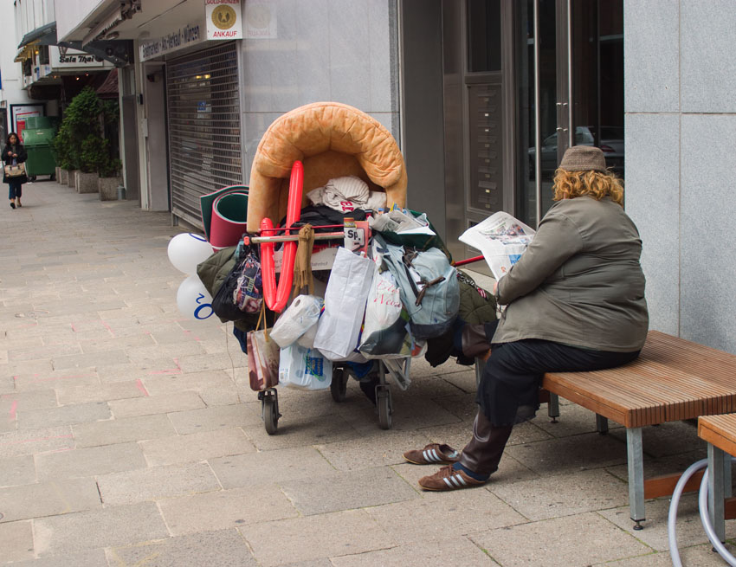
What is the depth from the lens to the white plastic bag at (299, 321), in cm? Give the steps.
Edge pixels: (321, 297), (279, 347)
Real span parallel to the image plane ≈ 33.4 cm
Apparent span = √((321 − 279)² + (347 − 297)²) = 65 px
Focal length ≈ 950 px
Distance = focal length × real span / apparent span = 950 × 33.4 / 65 = 488.2 cm
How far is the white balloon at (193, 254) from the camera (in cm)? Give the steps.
Edge pixels: (203, 237), (175, 268)
Real span parallel to the image plane ≈ 25.4 cm
Apparent span = √((203 − 175)² + (268 − 237)²) = 42 px
Distance = focal length × real span / apparent span = 950 × 25.4 / 42 = 574.5 cm
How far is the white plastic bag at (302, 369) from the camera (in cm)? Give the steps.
Edge pixels: (279, 366), (332, 366)
Real span parallel to the image plane ≈ 28.6 cm
Apparent span = 332 − 279 = 53 px
Distance = focal length × real span / apparent span = 950 × 28.6 / 53 = 512.6 cm
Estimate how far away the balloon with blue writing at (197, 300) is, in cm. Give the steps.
Edge pixels: (195, 275), (195, 319)
Real span parallel to the image plane ≈ 26.9 cm
Apparent span = 319 − 275 = 44 px
Distance = focal length × real span / apparent span = 950 × 26.9 / 44 = 580.8 cm
